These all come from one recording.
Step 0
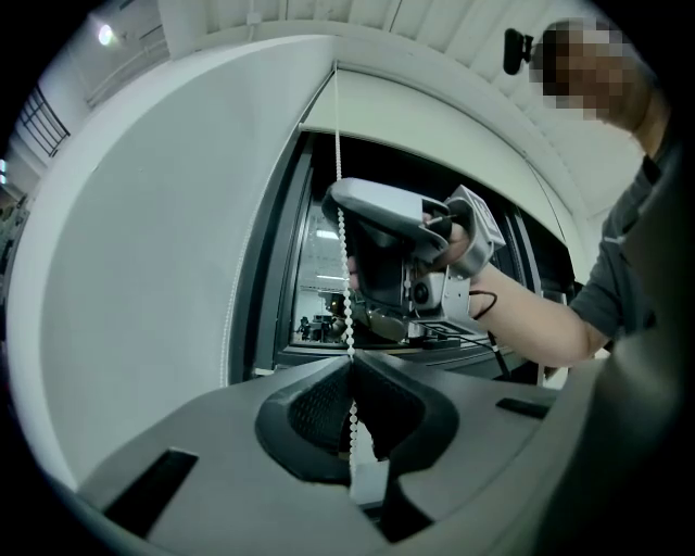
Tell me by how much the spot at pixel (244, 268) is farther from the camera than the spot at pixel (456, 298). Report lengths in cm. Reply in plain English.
How much farther the spot at pixel (244, 268) is than the spot at pixel (456, 298) from the camera: 12.8cm.

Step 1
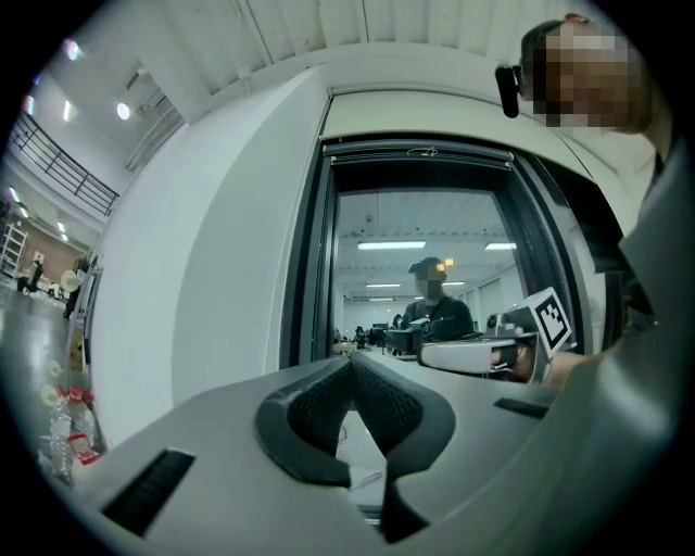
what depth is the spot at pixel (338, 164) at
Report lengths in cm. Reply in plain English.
The camera sees the spot at pixel (338, 164) at a depth of 54.9cm.

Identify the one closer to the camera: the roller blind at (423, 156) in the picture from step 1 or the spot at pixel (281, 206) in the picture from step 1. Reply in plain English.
For the roller blind at (423, 156) in the picture from step 1 versus the spot at pixel (281, 206) in the picture from step 1, closer to the camera is the spot at pixel (281, 206) in the picture from step 1.

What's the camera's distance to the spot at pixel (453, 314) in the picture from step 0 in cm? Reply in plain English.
The z-distance from the camera to the spot at pixel (453, 314) in the picture from step 0 is 12.0cm.

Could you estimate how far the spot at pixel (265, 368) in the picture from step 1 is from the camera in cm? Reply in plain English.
The camera sees the spot at pixel (265, 368) in the picture from step 1 at a depth of 27.6cm.

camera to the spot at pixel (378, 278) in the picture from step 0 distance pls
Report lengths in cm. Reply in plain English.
From the look of it, the spot at pixel (378, 278) in the picture from step 0 is 16.5cm from the camera.

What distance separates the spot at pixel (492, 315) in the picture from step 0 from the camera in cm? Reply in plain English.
Seen from the camera, the spot at pixel (492, 315) in the picture from step 0 lies at a depth of 13.9cm.

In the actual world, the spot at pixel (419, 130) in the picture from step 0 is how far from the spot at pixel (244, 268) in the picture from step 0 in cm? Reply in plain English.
The Euclidean distance from the spot at pixel (419, 130) in the picture from step 0 to the spot at pixel (244, 268) in the picture from step 0 measures 66.8cm.

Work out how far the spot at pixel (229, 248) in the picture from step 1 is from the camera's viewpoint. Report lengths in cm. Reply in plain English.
Measured from the camera, the spot at pixel (229, 248) in the picture from step 1 is 21.5cm away.

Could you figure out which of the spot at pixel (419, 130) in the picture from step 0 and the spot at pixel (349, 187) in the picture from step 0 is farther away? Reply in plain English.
Seen from the camera, of the spot at pixel (419, 130) in the picture from step 0 and the spot at pixel (349, 187) in the picture from step 0 the further one is the spot at pixel (419, 130) in the picture from step 0.

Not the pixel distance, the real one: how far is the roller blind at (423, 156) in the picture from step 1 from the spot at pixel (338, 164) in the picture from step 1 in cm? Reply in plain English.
distance from the roller blind at (423, 156) in the picture from step 1 to the spot at pixel (338, 164) in the picture from step 1 is roughly 32.1cm

